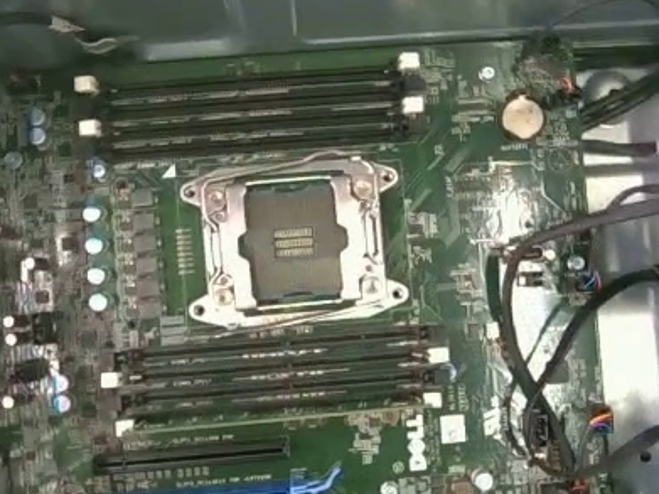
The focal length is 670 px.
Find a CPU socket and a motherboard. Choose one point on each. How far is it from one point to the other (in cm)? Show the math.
CPU socket: at (294, 228), depth ≈ 31.3 cm
Motherboard: at (203, 277), depth ≈ 31.4 cm
Offset in the image plane ≈ 4.9 cm
Depth offset = 31.4 - 31.3 = 0.1 cm
Total distance = √(offset in the image plane² + depth offset²) = √(4.9² + 0.1²) = 4.9 cm
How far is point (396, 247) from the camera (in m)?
0.317
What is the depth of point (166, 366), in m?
0.310
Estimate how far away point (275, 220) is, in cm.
31.3
